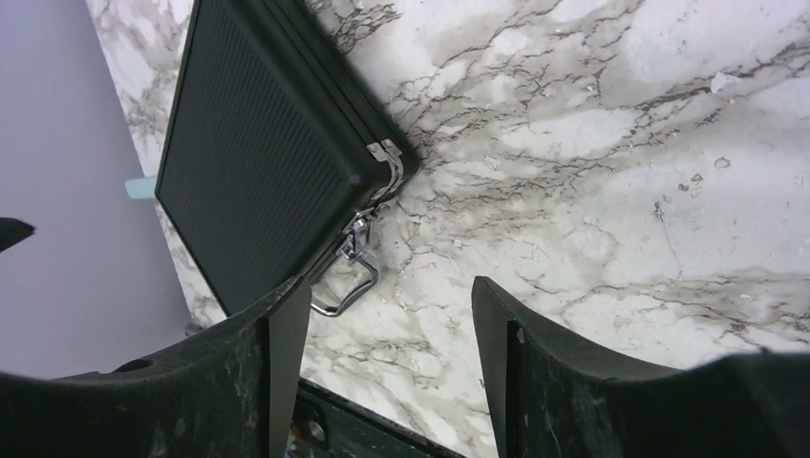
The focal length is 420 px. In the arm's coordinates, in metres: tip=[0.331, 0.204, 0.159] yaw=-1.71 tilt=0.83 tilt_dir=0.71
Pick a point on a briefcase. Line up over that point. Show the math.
Briefcase: pixel (290, 156)
Where the gripper would land: (548, 196)
Gap right in the picture ≈ -0.160 m
Gap up in the picture ≈ 0.017 m
Picture right, in the arm's axes = (cos(yaw), sin(yaw)) = (cos(-1.71), sin(-1.71)) = (-0.139, -0.990)
Picture up, in the arm's axes = (-sin(yaw), cos(yaw)) = (0.990, -0.139)
Move = gap right × picture right + gap up × picture up = -0.160 × (-0.139, -0.990) + 0.017 × (0.990, -0.139) = (0.039, 0.156) m
New position = tip + move = (0.331, 0.204) + (0.039, 0.156) = (0.370, 0.360) m
Distance to move = √(0.039² + 0.156²) = 0.161 m
Lined up before the move (within 0.02 m)? 0.161 ≥ 0.02, so no
